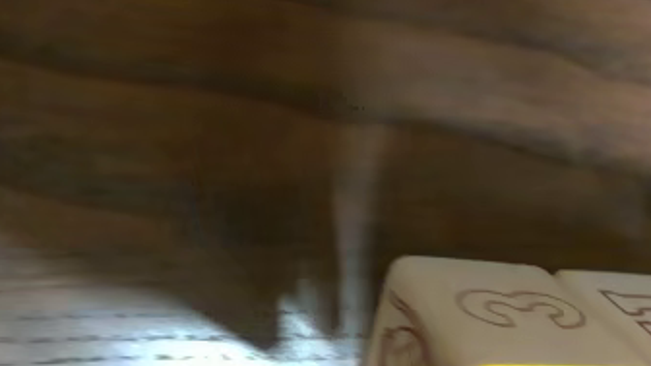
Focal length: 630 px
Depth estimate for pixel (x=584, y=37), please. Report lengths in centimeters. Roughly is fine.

10 cm.

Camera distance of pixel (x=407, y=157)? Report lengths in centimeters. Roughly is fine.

10 cm.

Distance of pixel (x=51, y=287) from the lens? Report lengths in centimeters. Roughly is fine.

9 cm.

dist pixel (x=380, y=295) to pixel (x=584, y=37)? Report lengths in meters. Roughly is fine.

0.05 m.

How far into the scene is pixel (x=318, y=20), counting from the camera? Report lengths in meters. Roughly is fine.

0.09 m.

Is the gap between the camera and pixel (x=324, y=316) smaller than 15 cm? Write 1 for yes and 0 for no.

1

